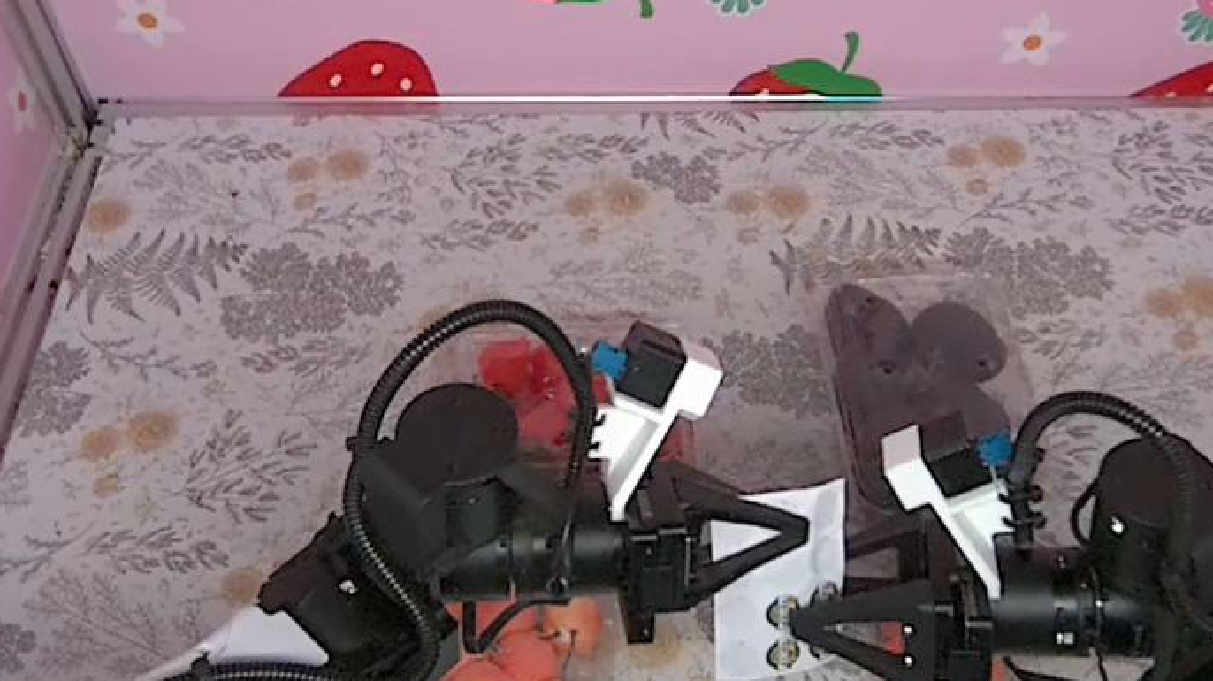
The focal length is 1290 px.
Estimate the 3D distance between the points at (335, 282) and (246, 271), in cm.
7.9
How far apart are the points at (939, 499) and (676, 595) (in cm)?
14.2
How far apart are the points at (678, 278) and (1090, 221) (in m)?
0.378
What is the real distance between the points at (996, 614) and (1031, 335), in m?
0.451
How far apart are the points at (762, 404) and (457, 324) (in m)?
0.510
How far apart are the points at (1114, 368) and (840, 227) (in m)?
0.257
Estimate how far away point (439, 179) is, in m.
1.185
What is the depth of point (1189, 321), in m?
1.087
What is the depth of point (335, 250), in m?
1.130
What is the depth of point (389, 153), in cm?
120.8
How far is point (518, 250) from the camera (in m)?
1.132
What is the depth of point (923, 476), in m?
0.643
